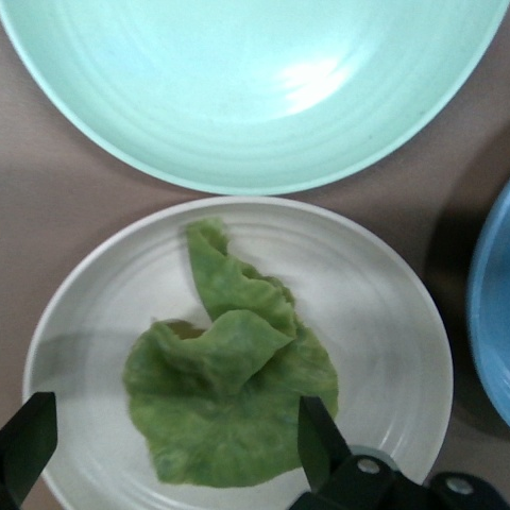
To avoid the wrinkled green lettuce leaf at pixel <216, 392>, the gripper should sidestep left.
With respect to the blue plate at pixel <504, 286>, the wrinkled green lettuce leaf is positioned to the left in the frame.
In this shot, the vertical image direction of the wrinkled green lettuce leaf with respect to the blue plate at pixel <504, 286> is down.
